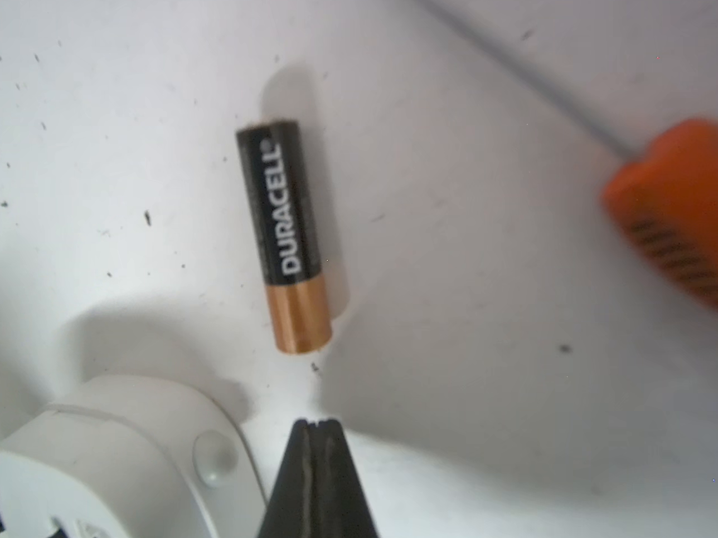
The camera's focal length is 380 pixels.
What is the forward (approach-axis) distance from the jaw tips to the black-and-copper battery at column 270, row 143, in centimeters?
approximately 1.3 cm
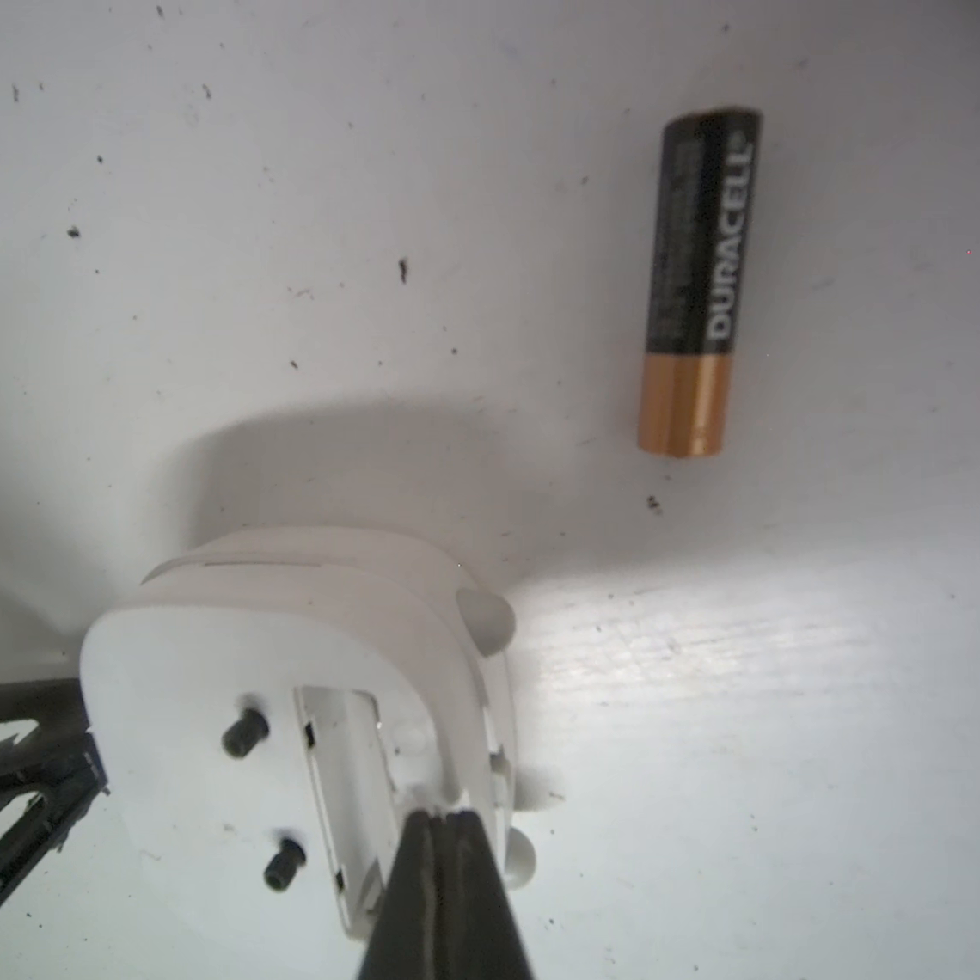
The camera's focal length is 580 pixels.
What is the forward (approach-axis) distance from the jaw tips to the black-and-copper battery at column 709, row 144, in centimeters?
approximately 3.6 cm
